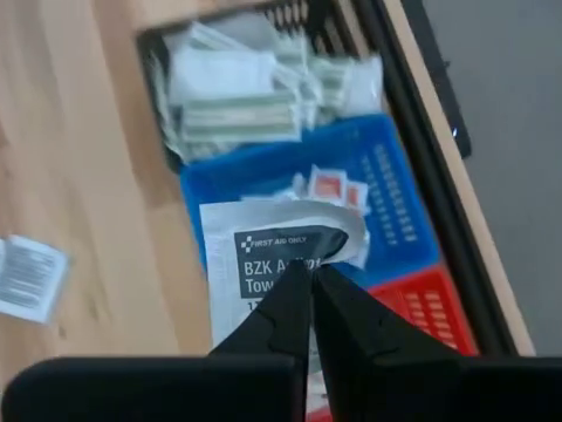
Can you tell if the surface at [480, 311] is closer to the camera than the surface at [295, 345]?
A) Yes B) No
B
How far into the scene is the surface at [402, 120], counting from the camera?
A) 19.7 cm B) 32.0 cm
B
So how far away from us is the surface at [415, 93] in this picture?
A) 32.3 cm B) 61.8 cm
A
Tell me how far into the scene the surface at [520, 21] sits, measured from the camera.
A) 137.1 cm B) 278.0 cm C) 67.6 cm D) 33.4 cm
A
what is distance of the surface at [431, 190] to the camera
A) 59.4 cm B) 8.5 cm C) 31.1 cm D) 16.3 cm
C
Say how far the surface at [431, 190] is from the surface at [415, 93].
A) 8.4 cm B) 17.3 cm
A
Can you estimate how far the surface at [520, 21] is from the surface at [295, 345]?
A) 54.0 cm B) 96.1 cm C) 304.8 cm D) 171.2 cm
D
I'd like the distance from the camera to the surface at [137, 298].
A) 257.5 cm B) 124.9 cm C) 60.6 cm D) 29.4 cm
D
